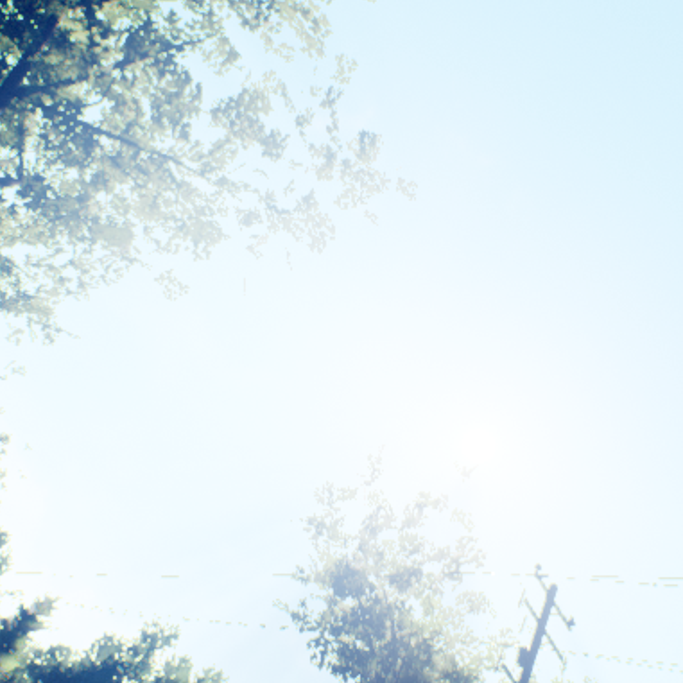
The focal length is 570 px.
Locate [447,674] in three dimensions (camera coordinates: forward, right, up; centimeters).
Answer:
(2091, 399, -1244)

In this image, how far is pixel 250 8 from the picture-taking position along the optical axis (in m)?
16.3

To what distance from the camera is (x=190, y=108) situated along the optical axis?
58.2ft

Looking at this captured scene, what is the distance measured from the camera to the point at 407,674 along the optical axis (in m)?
23.7

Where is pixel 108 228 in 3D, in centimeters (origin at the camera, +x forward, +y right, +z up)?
(1689, -665, 322)

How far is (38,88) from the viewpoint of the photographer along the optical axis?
50.6 feet

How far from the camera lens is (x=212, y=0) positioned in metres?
15.3

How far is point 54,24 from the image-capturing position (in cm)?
1748

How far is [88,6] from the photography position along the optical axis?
50.4 feet

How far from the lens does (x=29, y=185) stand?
21352 millimetres

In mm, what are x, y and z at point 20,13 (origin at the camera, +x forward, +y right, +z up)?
(17576, -9403, 9645)

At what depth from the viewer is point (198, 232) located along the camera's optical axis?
1642 centimetres
